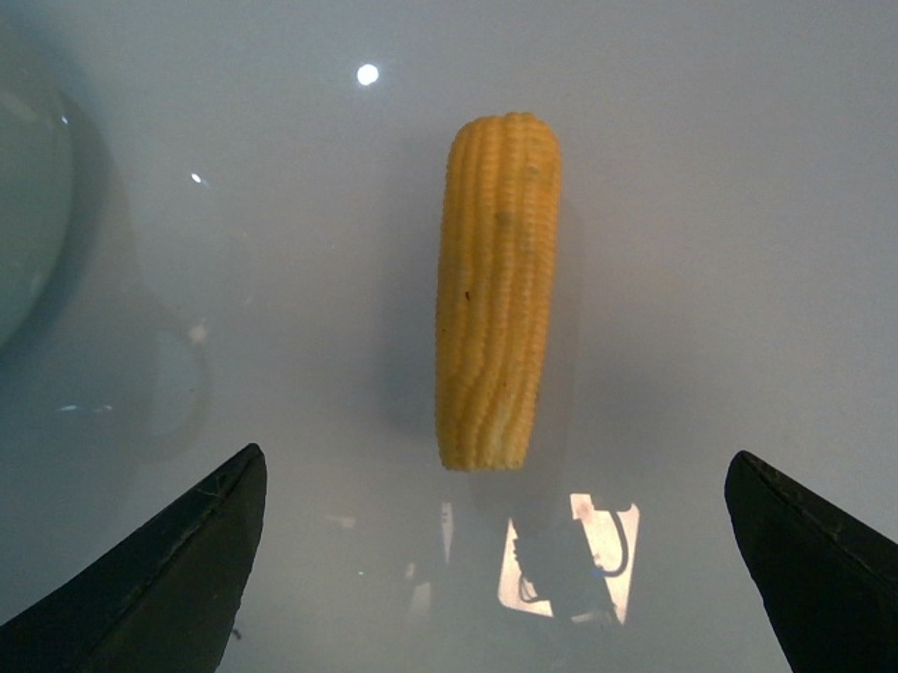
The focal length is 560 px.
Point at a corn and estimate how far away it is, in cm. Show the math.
Pixel: (503, 174)
Endpoints: (480, 468), (508, 114)
Size in the image = √((508 - 480)² + (468 - 114)²) = 355 px
Physical size ≈ 13.8 cm
Depth = focal length · physical size / size in the image = 560 · 13.8 / 355 = 21.8 cm
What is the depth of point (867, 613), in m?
0.069
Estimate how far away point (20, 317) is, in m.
0.286
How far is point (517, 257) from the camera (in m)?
0.210
